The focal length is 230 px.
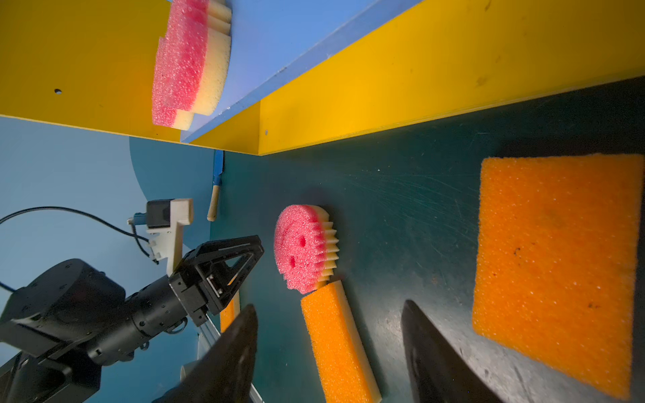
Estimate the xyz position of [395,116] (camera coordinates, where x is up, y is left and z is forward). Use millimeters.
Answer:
(64, -70, 225)

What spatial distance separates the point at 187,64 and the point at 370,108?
17.6 centimetres

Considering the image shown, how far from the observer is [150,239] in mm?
270

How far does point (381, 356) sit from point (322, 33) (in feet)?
0.907

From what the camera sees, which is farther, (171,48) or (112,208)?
(112,208)

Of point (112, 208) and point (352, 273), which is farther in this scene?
point (112, 208)

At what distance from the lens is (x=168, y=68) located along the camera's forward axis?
0.222 metres

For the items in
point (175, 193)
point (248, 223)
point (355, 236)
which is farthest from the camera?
point (175, 193)

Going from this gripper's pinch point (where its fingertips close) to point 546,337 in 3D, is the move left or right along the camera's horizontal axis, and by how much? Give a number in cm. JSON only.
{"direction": "right", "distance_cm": 13.3}

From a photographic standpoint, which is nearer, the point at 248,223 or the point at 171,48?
the point at 171,48

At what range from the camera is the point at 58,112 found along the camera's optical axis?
0.270 metres

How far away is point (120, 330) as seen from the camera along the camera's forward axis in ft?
0.809

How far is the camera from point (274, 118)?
39.9 cm

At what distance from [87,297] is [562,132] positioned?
1.358 feet

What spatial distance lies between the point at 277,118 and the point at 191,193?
484 mm

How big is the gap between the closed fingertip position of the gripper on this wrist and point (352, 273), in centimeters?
18.8

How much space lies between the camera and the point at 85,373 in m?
0.240

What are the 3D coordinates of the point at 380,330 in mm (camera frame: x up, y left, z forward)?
(-145, -59, 239)

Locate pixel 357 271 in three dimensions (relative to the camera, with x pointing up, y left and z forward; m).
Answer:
(-0.096, -0.039, 0.266)

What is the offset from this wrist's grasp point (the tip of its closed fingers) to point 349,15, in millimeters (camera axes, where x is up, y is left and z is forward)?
(119, -11, 3)

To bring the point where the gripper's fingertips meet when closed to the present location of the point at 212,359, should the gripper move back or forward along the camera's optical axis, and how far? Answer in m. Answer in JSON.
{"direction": "back", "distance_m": 0.029}

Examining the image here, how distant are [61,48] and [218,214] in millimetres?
438

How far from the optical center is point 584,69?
0.133 metres

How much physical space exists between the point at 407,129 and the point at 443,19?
89mm

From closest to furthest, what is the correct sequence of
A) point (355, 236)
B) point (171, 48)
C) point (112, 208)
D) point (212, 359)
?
point (212, 359) → point (171, 48) → point (355, 236) → point (112, 208)

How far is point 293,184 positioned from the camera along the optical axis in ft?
1.221

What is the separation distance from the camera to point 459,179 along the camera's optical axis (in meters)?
0.191
